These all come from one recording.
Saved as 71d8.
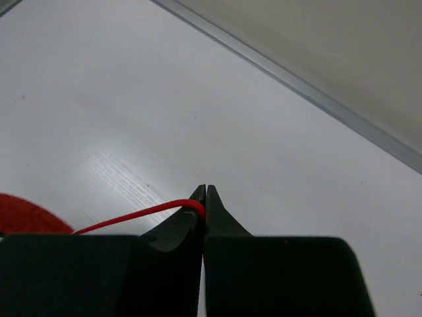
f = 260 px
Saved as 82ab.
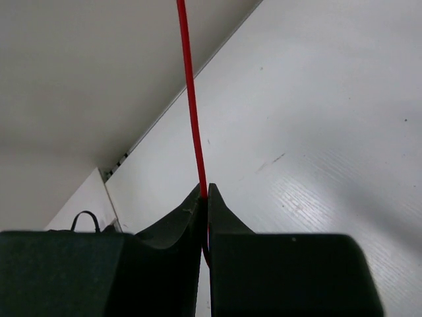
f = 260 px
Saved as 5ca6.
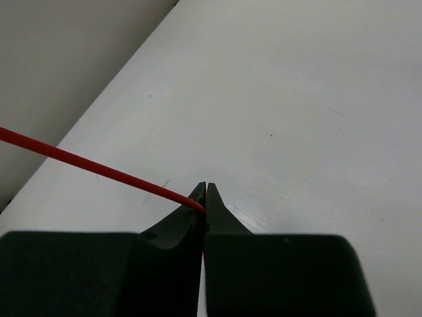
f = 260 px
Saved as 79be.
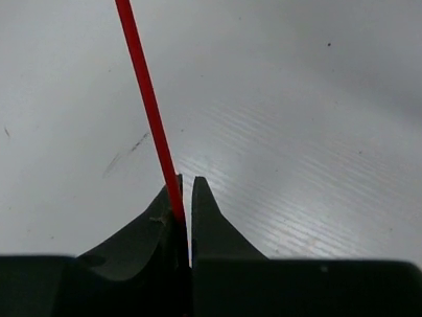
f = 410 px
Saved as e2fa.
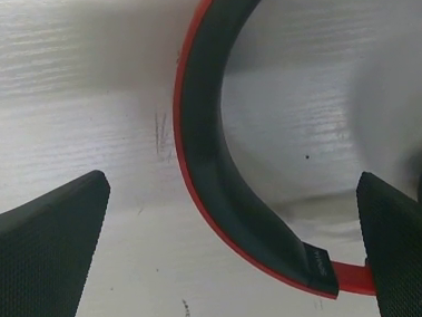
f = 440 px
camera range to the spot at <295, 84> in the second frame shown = 43 centimetres
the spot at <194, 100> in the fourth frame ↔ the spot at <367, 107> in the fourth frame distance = 13 centimetres
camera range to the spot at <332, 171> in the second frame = 33 centimetres
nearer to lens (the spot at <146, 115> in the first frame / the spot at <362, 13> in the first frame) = the spot at <362, 13> in the first frame
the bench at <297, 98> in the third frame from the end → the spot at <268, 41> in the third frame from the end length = 13 centimetres
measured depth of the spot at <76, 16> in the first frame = 47 centimetres
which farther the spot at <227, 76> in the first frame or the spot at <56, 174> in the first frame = the spot at <227, 76> in the first frame
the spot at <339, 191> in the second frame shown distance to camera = 31 centimetres
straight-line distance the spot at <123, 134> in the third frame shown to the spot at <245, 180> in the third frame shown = 26 centimetres
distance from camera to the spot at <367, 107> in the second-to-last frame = 27 centimetres
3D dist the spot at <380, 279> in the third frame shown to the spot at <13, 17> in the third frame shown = 67 centimetres
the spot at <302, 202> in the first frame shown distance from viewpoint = 39 centimetres
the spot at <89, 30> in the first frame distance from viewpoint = 46 centimetres
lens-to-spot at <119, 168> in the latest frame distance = 20 centimetres
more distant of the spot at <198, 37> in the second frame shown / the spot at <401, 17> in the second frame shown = the spot at <198, 37> in the second frame shown
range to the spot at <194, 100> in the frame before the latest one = 32 centimetres
